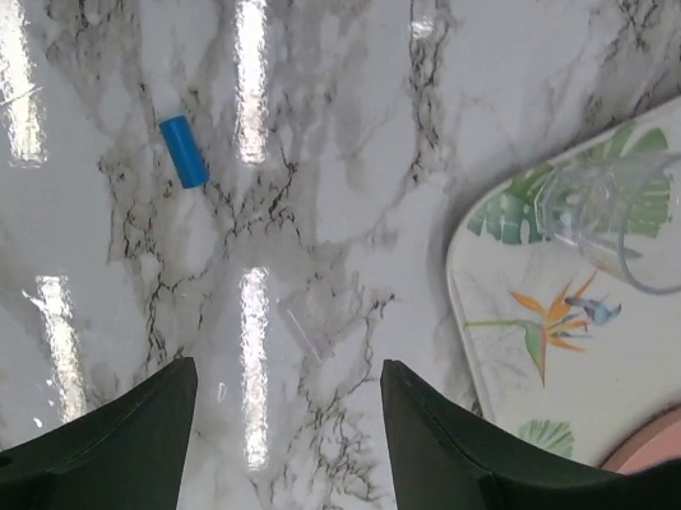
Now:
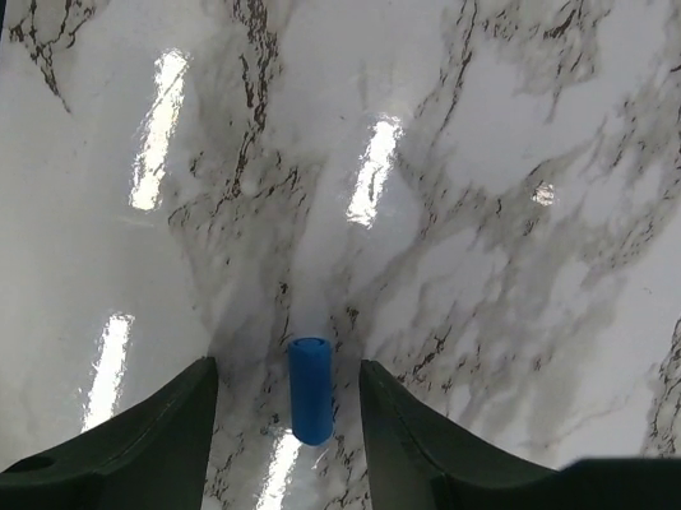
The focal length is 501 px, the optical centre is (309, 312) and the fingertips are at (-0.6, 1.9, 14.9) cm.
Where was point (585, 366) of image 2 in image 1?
[360, 90]
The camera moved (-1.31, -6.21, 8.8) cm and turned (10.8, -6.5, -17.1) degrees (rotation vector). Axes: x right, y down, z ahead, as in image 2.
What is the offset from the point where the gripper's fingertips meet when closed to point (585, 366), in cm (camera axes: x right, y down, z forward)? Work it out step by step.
Same point in image 1: (360, 90)
Lens distortion: small
Without the rotation = (360, 90) rotated by (-10.8, 6.5, 17.1) degrees = (461, 222)
Shift in y = 222 − 366 = -144 px
Pixels from centre = 222 − 312 = -90 px
Depth = (focal length × move down − pixels from centre × move ahead) ÷ shift = (501 × (-6.21) − (-90) × 8.8) ÷ (-144) = (-3111.21 − (-792)) ÷ (-144) = -2319.21 ÷ (-144) = 16.1 cm
Right of the camera = (x − centre x) × depth ÷ focal length = (585 − 309) × 16.1 ÷ 501 = 8.9 cm
Down from the camera = (y − centre y) × depth ÷ focal length = (366 − 312) × 16.1 ÷ 501 = 1.7 cm
From the fingertips = (right, down, depth) − fingertips = (8.9, 1.7, 16.1) − (-0.6, 1.9, 14.9) = (9.5, -0.2, 1.2) cm
Between the fingers? no
